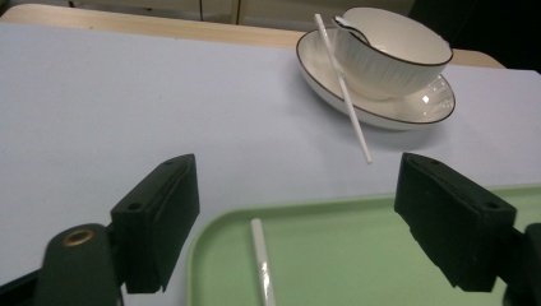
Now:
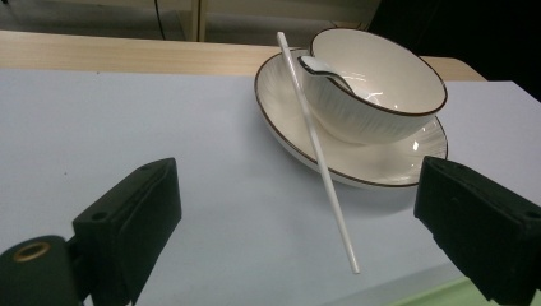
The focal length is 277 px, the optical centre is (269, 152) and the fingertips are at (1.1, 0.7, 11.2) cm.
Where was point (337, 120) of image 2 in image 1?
[360, 71]
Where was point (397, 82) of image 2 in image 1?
[412, 46]
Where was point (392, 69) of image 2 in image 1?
[409, 38]
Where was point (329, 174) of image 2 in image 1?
[354, 108]
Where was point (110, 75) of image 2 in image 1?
[185, 41]
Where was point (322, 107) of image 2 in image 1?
[349, 63]
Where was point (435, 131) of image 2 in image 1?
[444, 90]
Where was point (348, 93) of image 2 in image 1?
[369, 46]
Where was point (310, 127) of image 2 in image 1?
[339, 76]
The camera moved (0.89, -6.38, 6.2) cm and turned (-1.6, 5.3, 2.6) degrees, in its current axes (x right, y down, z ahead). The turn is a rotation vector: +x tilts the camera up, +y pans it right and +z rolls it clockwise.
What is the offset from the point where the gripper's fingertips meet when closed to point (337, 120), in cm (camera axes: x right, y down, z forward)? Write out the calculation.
Same point in image 1: (360, 71)
Lens distortion: small
Corrected for the turn = (360, 71) rotated by (1.6, -5.3, -2.6) degrees = (329, 61)
Parallax in y = 61 - 120 = -59 px
Pixels from centre = 61 - 152 = -91 px
Depth = (focal length * move down - pixels from centre * move ahead) / parallax = (277 * (-6.38) - (-91) * 6.2) / (-59) = (-1767.26 - (-564.2)) / (-59) = -1203.06 / (-59) = 20.4 cm
Right of the camera = (x - centre x) * depth / focal length = (337 - 269) * 20.4 / 277 = 5.0 cm
Down from the camera = (y - centre y) * depth / focal length = (120 - 152) * 20.4 / 277 = -2.4 cm
From the fingertips = (right, down, depth) - fingertips = (5.0, -2.4, 20.4) - (1.1, 0.7, 11.2) = (3.9, -3.1, 9.2) cm
Would the fingertips close on that exact spot? no
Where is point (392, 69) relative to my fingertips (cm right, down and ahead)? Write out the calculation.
Same point in image 1: (409, 38)
Lens distortion: small
Corrected for the turn = (409, 38) rotated by (1.6, -5.3, -2.6) degrees = (374, 28)
Parallax in y = 28 - 69 = -41 px
Pixels from centre = 28 - 152 = -124 px
Depth = (focal length * move down - pixels from centre * move ahead) / parallax = (277 * (-6.38) - (-124) * 6.2) / (-41) = (-1767.26 - (-768.8)) / (-41) = -998.46 / (-41) = 24.4 cm
Right of the camera = (x - centre x) * depth / focal length = (392 - 269) * 24.4 / 277 = 10.8 cm
Down from the camera = (y - centre y) * depth / focal length = (69 - 152) * 24.4 / 277 = -7.3 cm
From the fingertips = (right, down, depth) - fingertips = (10.8, -7.3, 24.4) - (1.1, 0.7, 11.2) = (9.7, -8.0, 13.2) cm
Would the fingertips close on that exact spot? no
